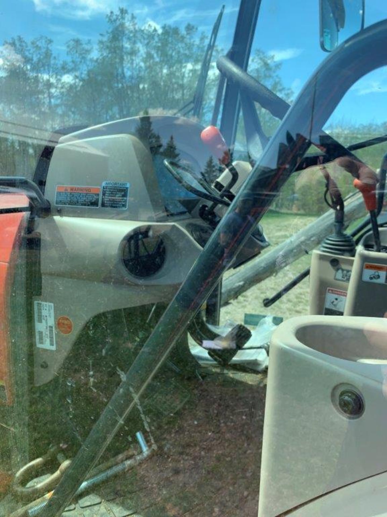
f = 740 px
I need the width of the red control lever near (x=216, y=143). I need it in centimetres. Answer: 3.2cm.
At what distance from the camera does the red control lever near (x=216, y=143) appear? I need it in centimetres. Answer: 139.2cm.
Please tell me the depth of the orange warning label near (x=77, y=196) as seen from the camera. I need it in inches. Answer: 61.1in.
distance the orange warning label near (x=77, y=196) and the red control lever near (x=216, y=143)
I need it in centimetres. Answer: 33.7cm.
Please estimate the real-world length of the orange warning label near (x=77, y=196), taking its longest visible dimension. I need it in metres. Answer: 0.092m.
